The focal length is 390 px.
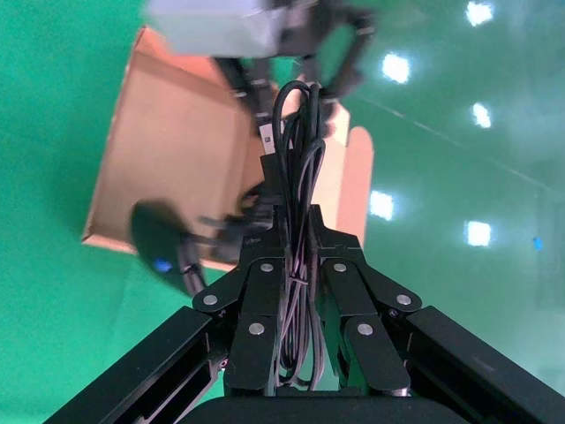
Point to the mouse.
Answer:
(157, 246)

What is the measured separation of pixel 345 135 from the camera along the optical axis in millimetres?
595

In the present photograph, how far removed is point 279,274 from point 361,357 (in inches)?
1.49

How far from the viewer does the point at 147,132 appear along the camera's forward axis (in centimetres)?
43.9

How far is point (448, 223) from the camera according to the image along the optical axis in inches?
29.42

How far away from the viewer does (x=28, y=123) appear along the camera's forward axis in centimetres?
37.6

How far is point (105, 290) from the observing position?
0.40 m

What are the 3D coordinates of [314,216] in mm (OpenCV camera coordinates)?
(12, 2, 146)

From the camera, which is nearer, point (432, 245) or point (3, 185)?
point (3, 185)

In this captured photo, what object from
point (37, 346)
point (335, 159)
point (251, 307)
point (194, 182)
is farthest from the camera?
point (335, 159)

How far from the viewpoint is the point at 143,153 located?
0.43 metres

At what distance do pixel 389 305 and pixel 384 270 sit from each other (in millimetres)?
551

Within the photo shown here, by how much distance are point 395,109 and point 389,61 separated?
87 millimetres

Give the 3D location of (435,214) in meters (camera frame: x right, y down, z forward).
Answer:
(0.287, 0.004, 0.726)

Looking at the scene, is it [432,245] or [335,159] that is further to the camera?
[432,245]

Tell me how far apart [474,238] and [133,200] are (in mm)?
671

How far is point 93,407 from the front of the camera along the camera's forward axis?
0.226ft

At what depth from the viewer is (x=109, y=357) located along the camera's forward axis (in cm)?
39.1
